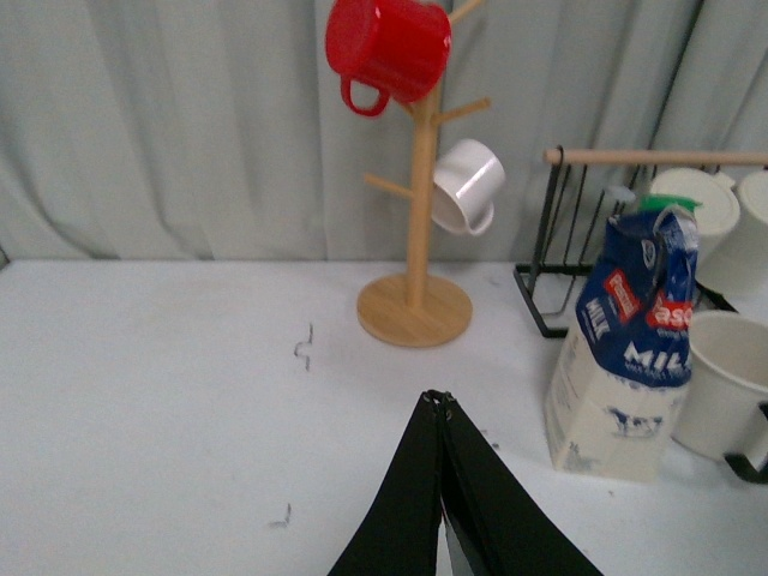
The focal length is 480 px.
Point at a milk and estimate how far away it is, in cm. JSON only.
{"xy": [624, 348], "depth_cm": 28.2}
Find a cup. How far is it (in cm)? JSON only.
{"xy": [731, 384], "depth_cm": 33.4}
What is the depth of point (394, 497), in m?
0.069
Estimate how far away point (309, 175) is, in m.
0.529
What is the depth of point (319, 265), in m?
0.608
